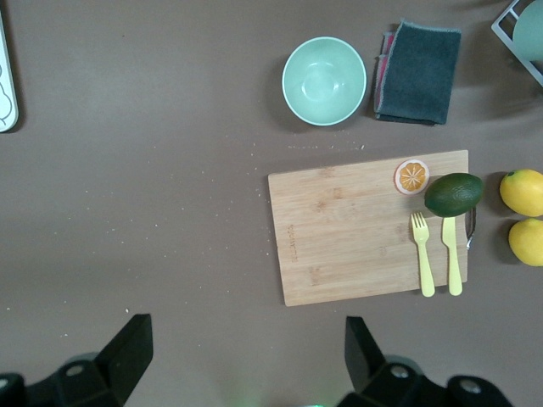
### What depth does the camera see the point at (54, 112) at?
approximately 51.6 centimeters

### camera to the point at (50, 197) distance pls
approximately 54.5 centimeters

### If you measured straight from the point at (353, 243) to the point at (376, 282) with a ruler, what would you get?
approximately 8.6 centimeters

